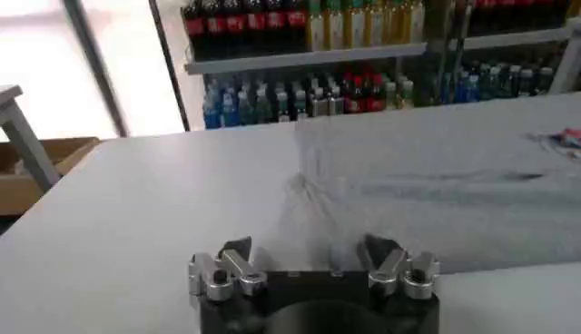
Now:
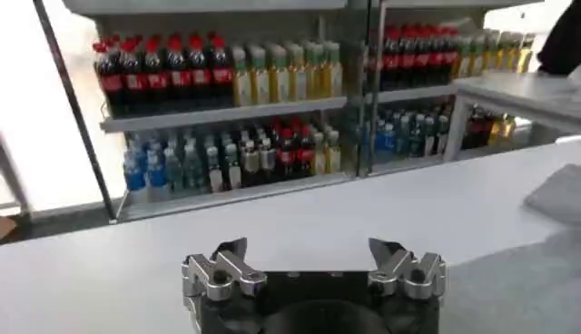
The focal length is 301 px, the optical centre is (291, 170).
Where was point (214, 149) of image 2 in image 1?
[284, 94]
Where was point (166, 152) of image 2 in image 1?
[240, 95]
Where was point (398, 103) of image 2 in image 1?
[490, 53]
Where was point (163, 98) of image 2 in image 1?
[240, 41]
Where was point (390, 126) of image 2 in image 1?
[476, 78]
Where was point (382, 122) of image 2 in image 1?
[466, 74]
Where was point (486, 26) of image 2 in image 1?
out of view
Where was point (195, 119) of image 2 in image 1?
[269, 63]
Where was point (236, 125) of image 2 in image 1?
[306, 72]
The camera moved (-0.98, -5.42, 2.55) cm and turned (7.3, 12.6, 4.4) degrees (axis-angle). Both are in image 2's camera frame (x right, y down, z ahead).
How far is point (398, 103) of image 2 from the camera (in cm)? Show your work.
In image 1: (490, 53)
Lens distortion: small
Corrected for the turn = (490, 53) rotated by (-7.3, -12.6, -4.4) degrees = (394, 94)
Parallax in y = 94 − 103 = -9 px, too small to triangulate
Estimated depth ≈ 149.1 cm
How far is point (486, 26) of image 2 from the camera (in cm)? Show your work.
In image 1: out of view, so can't triangulate
Estimated depth ≈ 164.3 cm
